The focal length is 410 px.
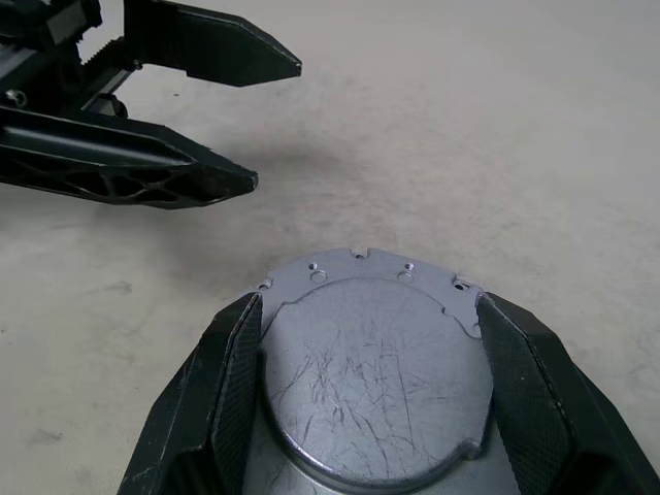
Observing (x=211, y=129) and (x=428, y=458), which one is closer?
(x=428, y=458)

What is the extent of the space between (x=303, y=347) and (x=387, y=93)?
0.211m

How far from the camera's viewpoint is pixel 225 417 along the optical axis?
0.069m

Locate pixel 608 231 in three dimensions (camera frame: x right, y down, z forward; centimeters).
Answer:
(11.6, -0.6, 16.3)

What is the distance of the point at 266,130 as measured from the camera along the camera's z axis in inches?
9.18

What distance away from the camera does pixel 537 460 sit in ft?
0.231

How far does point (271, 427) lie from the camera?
8.8 cm

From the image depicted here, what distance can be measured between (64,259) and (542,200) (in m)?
0.202

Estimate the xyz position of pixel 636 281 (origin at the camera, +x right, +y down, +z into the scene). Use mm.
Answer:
(113, 13, 145)

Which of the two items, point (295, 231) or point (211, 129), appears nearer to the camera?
point (295, 231)

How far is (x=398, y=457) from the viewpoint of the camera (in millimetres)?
80

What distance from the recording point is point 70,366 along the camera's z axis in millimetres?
126

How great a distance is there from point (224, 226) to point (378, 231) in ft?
0.214

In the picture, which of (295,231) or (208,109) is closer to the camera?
(295,231)

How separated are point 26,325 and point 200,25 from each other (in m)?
0.129

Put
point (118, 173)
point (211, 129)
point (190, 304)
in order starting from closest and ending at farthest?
1. point (118, 173)
2. point (190, 304)
3. point (211, 129)

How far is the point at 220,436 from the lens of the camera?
66mm

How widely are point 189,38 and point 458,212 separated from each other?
0.133 metres

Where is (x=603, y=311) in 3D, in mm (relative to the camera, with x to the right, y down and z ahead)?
(94, 22, 135)

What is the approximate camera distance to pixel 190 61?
172 mm

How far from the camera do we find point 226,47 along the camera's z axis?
16.6 cm

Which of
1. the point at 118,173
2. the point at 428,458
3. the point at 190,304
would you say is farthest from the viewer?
the point at 190,304
